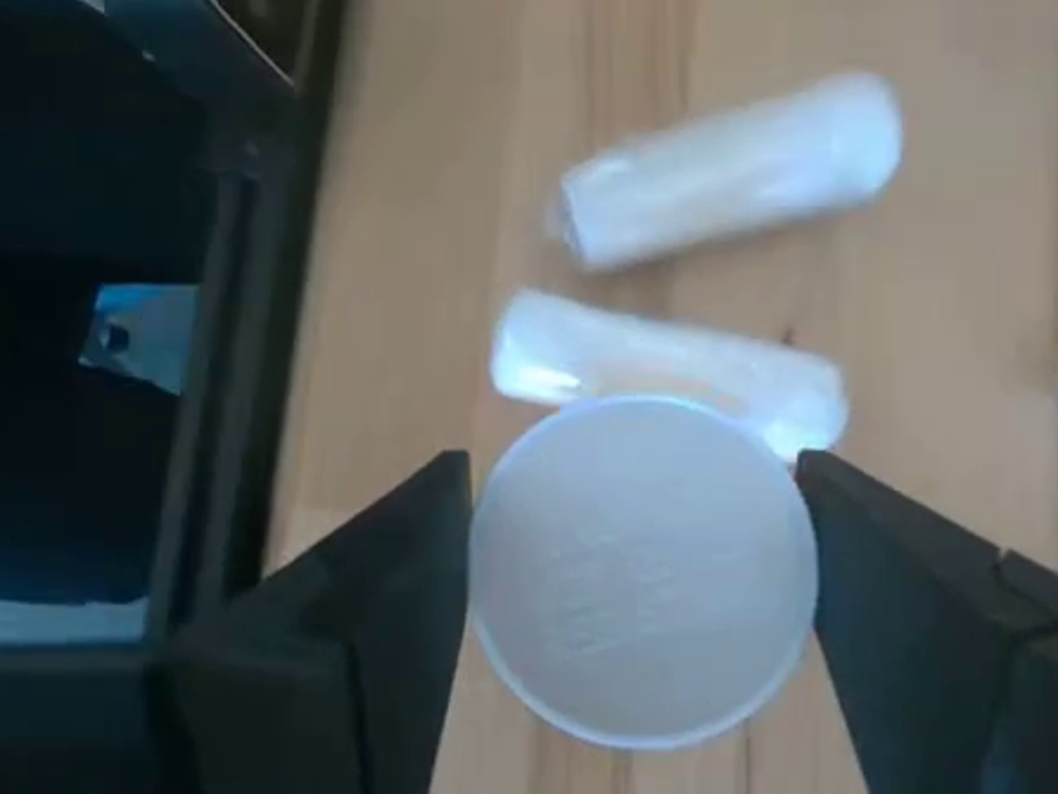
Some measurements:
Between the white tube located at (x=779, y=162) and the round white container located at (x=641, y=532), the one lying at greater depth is the white tube.
